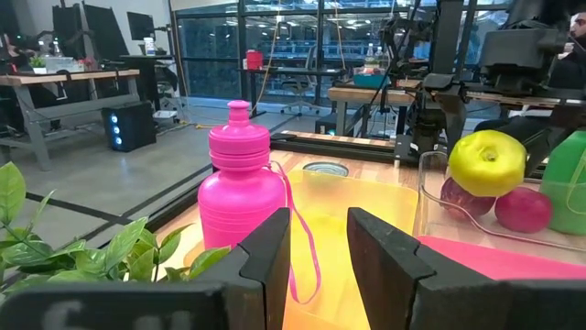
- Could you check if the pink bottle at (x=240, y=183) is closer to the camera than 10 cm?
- no
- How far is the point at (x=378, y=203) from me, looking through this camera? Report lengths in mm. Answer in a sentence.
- From the lens, the point at (x=378, y=203) is about 425 mm away.
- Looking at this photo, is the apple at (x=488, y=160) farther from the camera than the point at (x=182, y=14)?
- no
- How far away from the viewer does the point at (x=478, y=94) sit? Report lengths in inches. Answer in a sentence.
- The point at (x=478, y=94) is at a depth of 13.6 in.
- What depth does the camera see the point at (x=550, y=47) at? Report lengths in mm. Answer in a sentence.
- In camera coordinates, the point at (x=550, y=47) has a depth of 259 mm.
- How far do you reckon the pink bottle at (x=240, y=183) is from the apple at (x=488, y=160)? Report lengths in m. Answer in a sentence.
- The distance from the pink bottle at (x=240, y=183) to the apple at (x=488, y=160) is 0.261 m.
